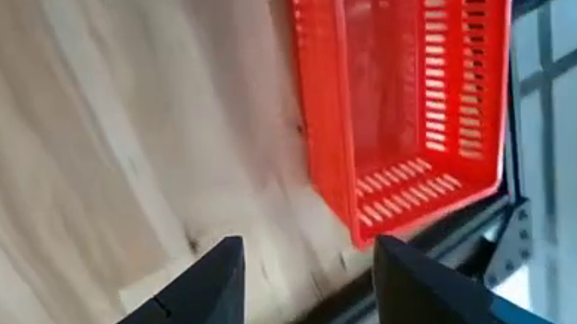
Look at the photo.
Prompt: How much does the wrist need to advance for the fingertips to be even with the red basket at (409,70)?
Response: 218 millimetres

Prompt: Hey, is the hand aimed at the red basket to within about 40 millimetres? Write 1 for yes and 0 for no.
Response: 0

